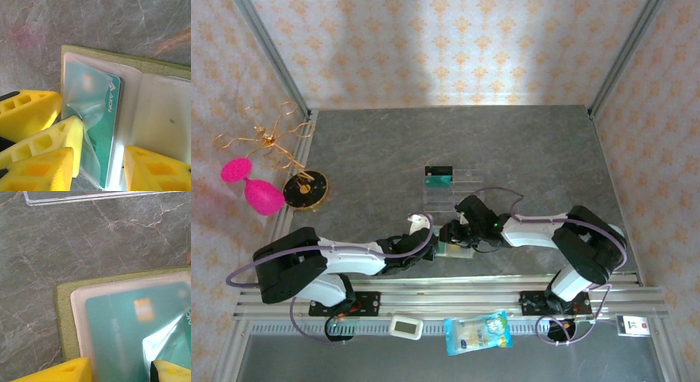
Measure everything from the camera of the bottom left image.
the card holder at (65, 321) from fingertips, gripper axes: left 2.7 cm, up 1.6 cm, forward 1.6 cm
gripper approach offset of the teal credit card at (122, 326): 1.4 cm
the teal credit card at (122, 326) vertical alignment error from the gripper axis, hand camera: up 1.5 cm
